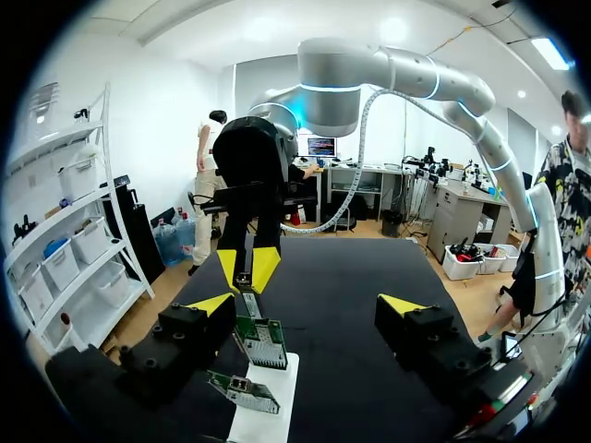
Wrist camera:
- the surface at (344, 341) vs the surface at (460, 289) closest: the surface at (344, 341)
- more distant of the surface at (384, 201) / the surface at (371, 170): the surface at (384, 201)
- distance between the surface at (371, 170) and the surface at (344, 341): 2.31 metres
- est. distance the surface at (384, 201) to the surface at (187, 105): 3.25 metres
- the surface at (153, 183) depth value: 1.77 metres
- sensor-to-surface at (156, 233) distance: 1.53 metres
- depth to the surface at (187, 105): 2.02 metres
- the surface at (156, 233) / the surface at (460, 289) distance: 2.91 metres
